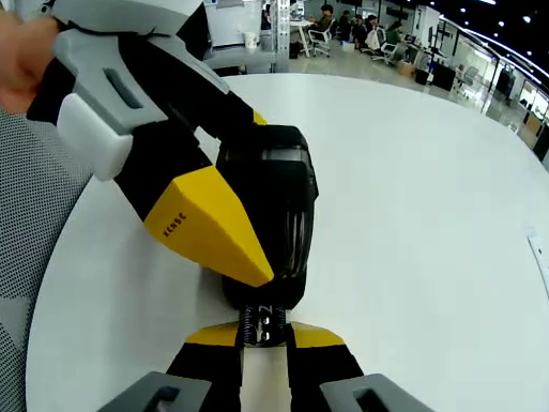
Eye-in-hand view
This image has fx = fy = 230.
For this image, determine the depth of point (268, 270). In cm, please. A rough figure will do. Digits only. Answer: 8
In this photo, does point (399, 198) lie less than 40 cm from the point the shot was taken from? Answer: yes
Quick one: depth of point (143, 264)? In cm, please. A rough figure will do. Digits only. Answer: 14
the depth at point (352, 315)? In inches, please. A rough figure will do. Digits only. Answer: 5
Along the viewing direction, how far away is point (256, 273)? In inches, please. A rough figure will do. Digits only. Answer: 3
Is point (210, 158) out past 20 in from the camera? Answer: no
